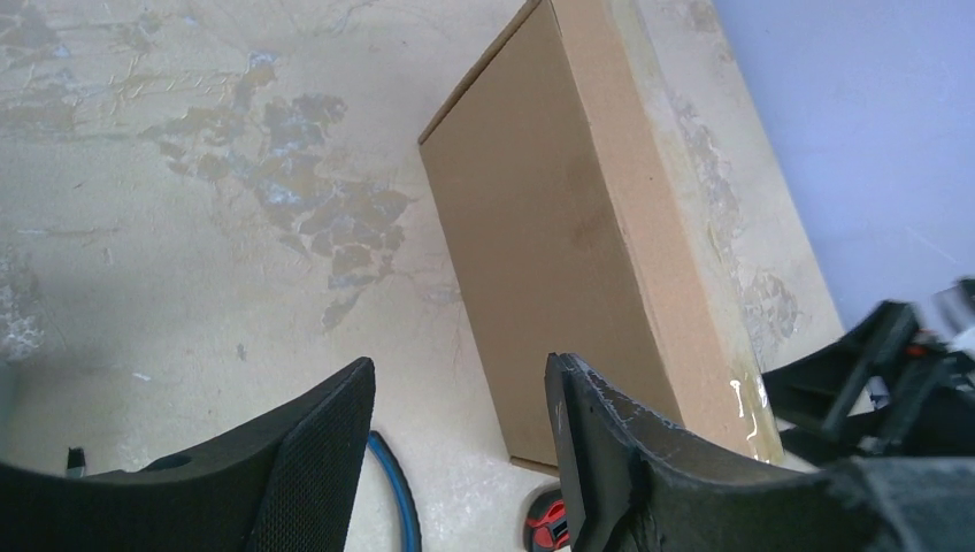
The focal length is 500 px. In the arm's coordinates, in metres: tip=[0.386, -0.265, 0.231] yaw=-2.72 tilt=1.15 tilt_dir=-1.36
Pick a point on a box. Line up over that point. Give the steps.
Box: pixel (631, 253)
Where the gripper would land: (347, 388)
Gap right in the image: about 0.094 m
Gap up in the image: about 0.056 m
Image right, in the arm's axes = (cos(yaw), sin(yaw)) = (cos(-2.72), sin(-2.72)) = (-0.912, -0.409)
Image up, in the arm's axes = (-sin(yaw), cos(yaw)) = (0.409, -0.912)
Move = gap right * image right + gap up * image up = 0.094 * (-0.912, -0.409) + 0.056 * (0.409, -0.912) = (-0.063, -0.090) m
Goal = tip + move = (0.386, -0.265) + (-0.063, -0.090) = (0.323, -0.355) m
Length of the move = sqrt((-0.063)^2 + (-0.090)^2) = 0.110 m
Lined up before moving (within 0.02 m)? 0.110 >= 0.02, so no
